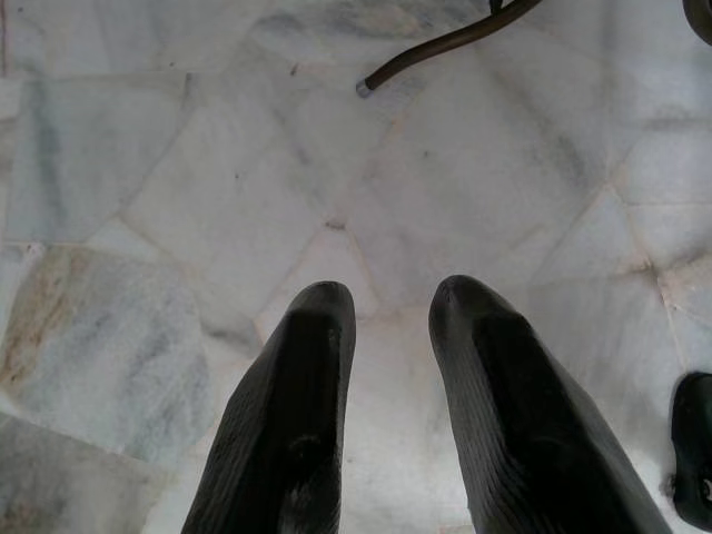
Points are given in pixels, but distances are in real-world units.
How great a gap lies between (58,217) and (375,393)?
0.67 metres

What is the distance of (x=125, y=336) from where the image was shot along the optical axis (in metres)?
0.79

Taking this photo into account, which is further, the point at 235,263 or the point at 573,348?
the point at 235,263

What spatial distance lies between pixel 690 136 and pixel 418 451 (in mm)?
604

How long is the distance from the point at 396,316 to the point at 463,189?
0.22 m

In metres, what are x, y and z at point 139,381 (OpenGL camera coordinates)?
(-0.373, -0.195, -0.770)

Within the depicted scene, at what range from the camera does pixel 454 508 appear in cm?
64.6

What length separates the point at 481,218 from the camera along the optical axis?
68.8cm

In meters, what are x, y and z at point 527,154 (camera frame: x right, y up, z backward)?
(0.258, 0.172, -0.685)

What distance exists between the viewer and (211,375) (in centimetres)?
74.5

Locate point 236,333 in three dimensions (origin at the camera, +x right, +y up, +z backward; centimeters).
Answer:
(-20.0, -10.9, -74.5)

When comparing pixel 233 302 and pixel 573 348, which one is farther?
pixel 233 302

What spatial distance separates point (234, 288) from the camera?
0.76 meters

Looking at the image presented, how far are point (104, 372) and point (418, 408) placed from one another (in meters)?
0.55

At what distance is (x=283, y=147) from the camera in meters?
0.77

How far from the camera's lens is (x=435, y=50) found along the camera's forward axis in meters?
0.62

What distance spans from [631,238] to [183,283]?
70.8cm

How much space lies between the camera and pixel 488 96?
70.5 cm

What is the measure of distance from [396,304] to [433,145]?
0.26 metres

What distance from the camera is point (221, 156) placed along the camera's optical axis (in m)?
0.80

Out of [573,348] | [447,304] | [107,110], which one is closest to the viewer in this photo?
[447,304]

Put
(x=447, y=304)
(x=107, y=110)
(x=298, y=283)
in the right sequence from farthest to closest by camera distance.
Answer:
(x=107, y=110) → (x=298, y=283) → (x=447, y=304)

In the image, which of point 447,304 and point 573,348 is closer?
point 447,304
